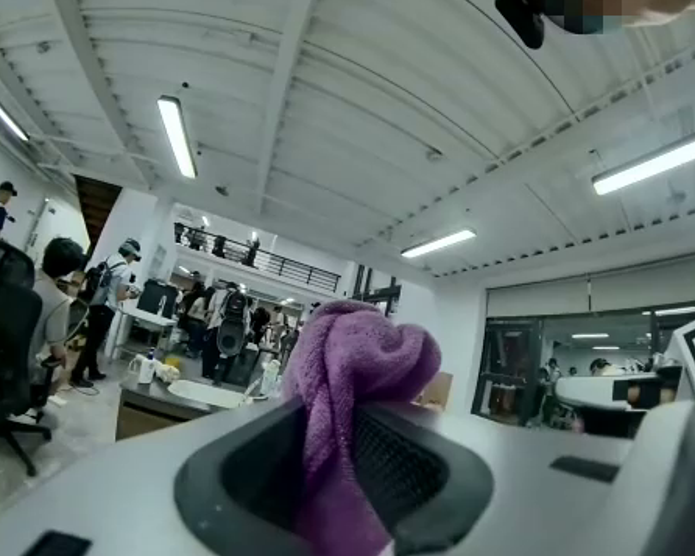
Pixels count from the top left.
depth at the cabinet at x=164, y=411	0.72 m.
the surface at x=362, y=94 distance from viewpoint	1.46 m.
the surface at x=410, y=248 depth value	3.11 m.
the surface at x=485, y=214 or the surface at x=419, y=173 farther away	The surface at x=485, y=214.
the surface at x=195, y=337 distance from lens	3.15 m.
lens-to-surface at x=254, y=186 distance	2.88 m.
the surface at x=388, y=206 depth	2.81 m.
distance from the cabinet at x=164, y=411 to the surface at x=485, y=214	3.19 m.
